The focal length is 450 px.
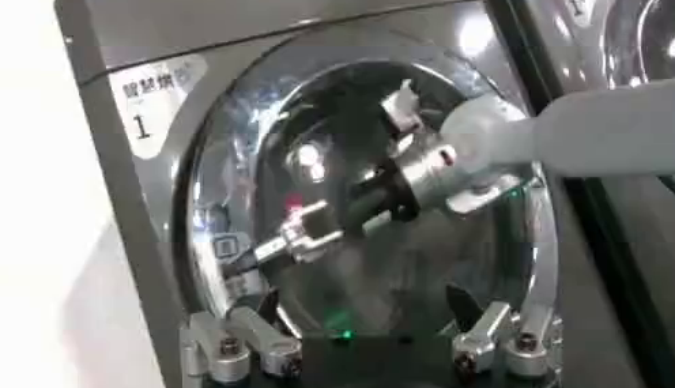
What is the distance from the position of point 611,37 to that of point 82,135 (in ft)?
4.604

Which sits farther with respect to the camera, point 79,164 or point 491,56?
point 79,164

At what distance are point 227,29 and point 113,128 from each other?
209 mm

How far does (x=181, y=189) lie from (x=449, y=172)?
34.4 centimetres

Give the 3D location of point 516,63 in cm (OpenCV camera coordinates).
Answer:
(33.9, -24.8, 84.2)

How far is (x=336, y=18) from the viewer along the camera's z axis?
694 mm

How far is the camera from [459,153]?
17.59 inches

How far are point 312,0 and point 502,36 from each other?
1.135 ft

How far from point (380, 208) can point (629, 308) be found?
584mm

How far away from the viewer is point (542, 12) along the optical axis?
811 millimetres

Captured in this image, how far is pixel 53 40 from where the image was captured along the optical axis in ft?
4.579

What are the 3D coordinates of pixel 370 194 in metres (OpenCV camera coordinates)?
(0.034, 0.000, 0.452)

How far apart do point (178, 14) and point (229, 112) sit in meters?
0.175

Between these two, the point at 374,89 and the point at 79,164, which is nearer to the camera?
the point at 374,89

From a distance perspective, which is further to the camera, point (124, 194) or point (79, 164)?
point (79, 164)

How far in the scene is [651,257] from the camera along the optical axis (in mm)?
745

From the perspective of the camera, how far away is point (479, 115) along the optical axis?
0.454 meters

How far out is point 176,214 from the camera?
579 millimetres

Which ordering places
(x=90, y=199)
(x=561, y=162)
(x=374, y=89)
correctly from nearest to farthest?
(x=561, y=162) → (x=374, y=89) → (x=90, y=199)

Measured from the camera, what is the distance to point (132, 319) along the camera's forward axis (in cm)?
130.8

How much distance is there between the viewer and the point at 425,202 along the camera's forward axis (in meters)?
0.445

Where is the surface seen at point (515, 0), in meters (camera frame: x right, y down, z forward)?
(0.333, -0.363, 0.832)

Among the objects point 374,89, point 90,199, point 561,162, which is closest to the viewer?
point 561,162
